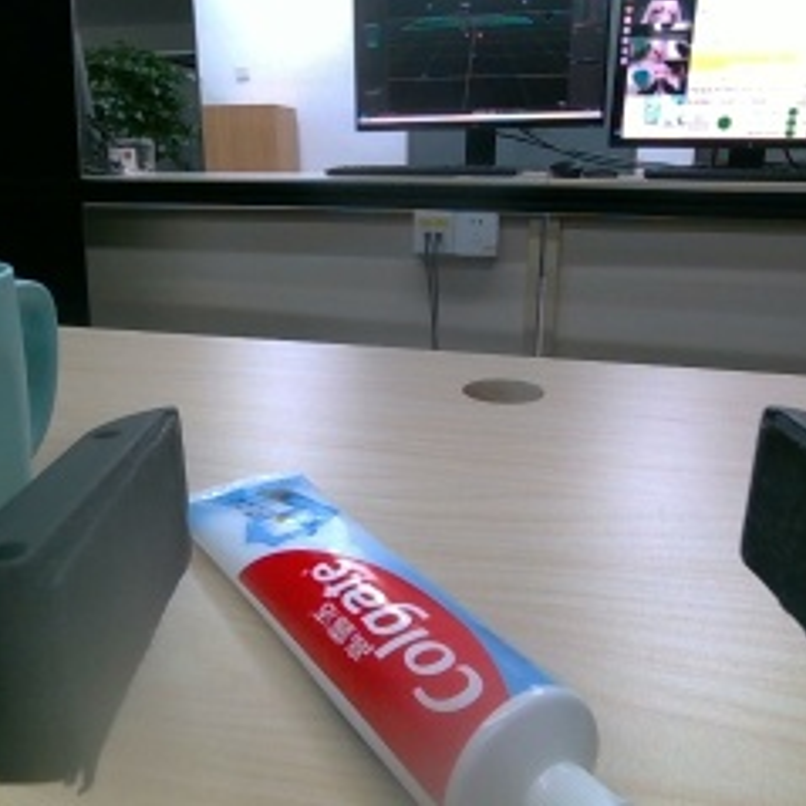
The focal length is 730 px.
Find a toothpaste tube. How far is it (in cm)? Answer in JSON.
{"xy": [382, 645], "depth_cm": 16.4}
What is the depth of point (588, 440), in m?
0.365
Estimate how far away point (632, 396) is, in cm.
42.9
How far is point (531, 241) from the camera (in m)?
1.405
